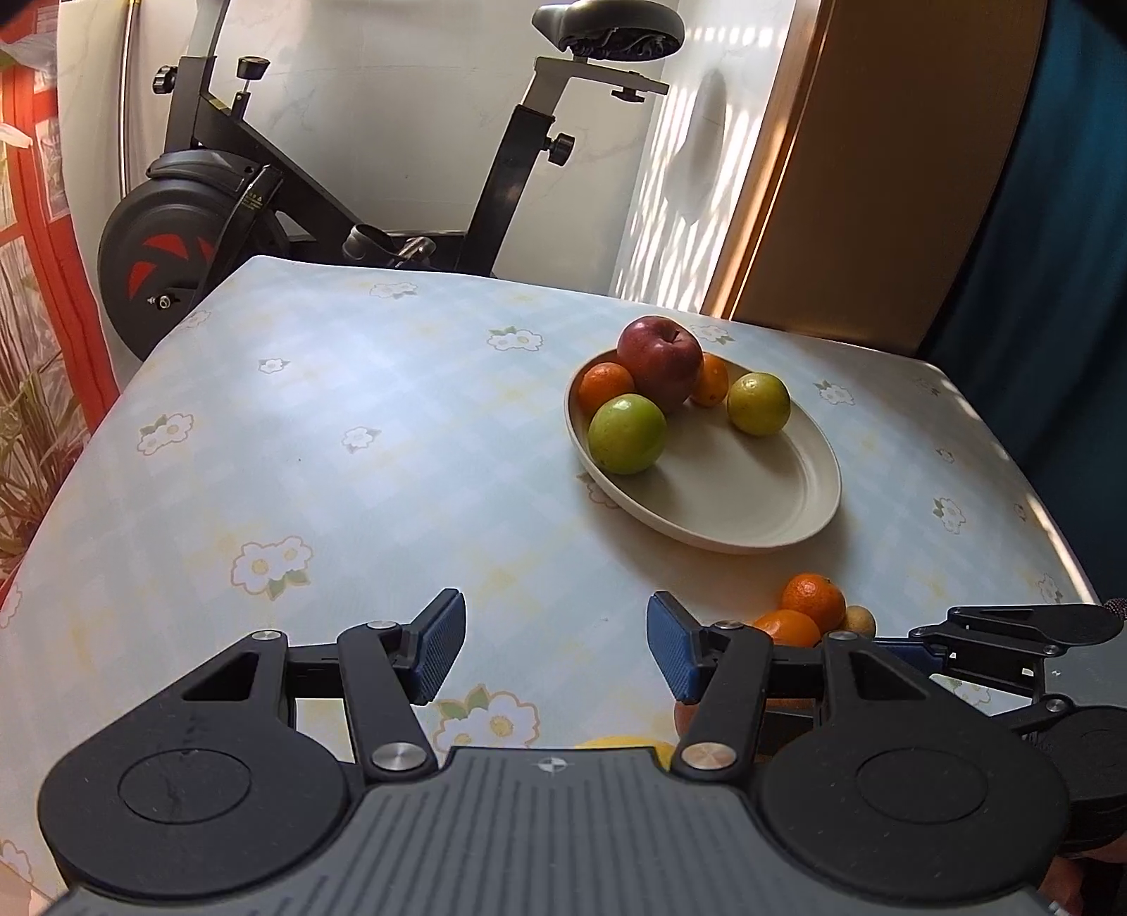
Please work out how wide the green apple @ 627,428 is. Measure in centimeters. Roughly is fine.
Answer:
5 centimetres.
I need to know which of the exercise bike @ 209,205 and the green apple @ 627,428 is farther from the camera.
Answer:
The exercise bike.
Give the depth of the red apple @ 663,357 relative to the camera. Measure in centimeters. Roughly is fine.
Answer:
33 centimetres.
